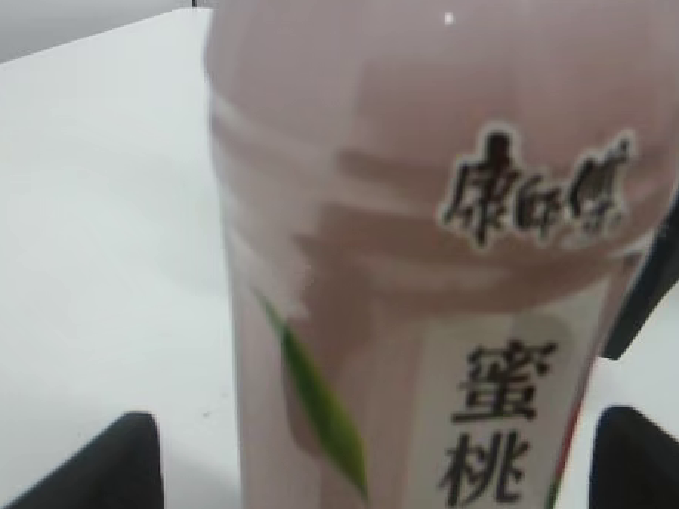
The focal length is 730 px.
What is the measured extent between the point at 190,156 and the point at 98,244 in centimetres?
10.7

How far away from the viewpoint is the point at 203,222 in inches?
14.77

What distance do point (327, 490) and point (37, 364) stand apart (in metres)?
0.211

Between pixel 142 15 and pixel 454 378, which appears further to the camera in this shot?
pixel 142 15

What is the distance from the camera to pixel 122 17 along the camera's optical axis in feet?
2.308

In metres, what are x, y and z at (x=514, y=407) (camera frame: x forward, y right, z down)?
(0.092, 0.022, 0.019)

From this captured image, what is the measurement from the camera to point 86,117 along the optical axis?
48.6 cm

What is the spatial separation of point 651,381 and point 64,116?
15.42 inches

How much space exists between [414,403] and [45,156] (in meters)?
0.397

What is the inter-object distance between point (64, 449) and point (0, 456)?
0.063 feet

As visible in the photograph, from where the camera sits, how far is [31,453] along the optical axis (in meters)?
0.242

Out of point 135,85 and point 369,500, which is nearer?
point 369,500

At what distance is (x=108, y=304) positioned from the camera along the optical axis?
31.4 cm

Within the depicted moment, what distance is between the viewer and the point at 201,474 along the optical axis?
0.237 m

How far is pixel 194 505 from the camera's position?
0.742 ft

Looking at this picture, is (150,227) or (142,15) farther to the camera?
(142,15)

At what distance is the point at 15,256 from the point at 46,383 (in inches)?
3.74

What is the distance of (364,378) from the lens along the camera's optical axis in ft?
0.296

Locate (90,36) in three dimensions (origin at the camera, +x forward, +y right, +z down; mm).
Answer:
(635, -213, -188)

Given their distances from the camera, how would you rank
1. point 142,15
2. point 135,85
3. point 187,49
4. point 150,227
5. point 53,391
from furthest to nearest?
point 142,15
point 187,49
point 135,85
point 150,227
point 53,391

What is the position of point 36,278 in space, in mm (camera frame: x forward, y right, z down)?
(328, -134, 11)

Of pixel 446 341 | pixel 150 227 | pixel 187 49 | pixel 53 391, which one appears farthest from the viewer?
pixel 187 49

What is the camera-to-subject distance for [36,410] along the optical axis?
0.259 m
